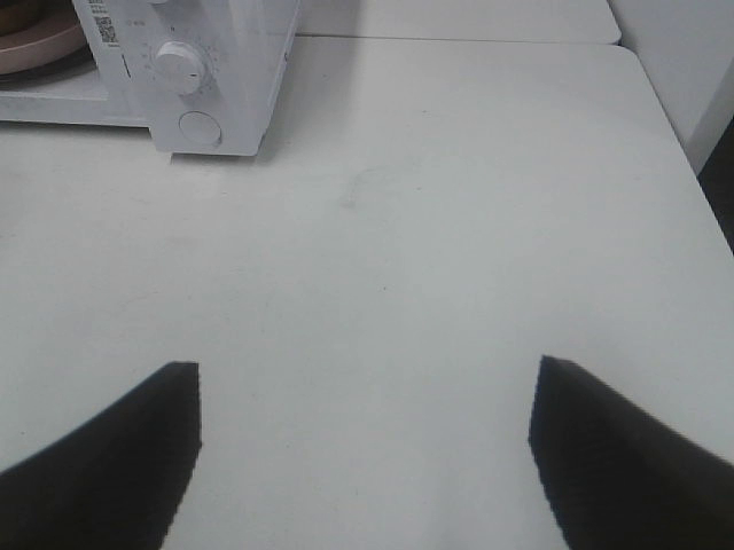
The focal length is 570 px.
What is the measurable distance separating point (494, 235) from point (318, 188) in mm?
161

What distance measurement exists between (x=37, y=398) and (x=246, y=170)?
0.827 ft

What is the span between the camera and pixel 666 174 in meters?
0.529

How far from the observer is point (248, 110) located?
485 mm

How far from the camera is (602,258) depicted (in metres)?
0.461

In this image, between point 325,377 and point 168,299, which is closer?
point 325,377

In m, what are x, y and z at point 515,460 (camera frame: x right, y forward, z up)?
(0.091, 0.354, -0.127)

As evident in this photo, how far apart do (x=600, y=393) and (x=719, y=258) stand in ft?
1.430

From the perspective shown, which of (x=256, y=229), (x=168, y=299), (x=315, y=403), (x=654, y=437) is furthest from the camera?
(x=256, y=229)

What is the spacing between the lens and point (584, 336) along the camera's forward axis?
0.413 meters

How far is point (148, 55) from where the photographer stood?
450mm

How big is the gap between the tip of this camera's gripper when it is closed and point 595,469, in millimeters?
46

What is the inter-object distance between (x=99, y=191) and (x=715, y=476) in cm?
52.8

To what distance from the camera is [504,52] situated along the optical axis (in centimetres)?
66.8

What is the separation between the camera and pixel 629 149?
1.812ft

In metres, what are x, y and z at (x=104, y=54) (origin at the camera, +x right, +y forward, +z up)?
(-0.206, 0.454, 0.156)

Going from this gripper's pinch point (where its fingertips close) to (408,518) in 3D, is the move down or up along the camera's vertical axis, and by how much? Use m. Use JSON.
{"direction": "down", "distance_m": 0.122}

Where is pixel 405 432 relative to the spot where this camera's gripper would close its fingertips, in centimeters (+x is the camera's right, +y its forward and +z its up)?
(2.4, 24.5, -8.3)

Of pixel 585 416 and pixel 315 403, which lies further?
pixel 315 403

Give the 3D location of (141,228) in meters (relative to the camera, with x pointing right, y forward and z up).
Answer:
(-0.190, 0.484, 0.021)

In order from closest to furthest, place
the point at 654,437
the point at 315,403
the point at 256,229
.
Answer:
the point at 654,437 < the point at 315,403 < the point at 256,229

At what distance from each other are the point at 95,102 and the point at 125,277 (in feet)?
0.521

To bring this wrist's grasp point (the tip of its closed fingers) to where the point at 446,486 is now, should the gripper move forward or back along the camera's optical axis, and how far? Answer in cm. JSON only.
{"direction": "forward", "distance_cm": 22.4}

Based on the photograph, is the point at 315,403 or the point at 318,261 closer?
the point at 315,403

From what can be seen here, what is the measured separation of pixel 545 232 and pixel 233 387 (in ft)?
0.915

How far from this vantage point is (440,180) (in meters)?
0.523

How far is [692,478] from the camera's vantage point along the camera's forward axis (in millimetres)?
75
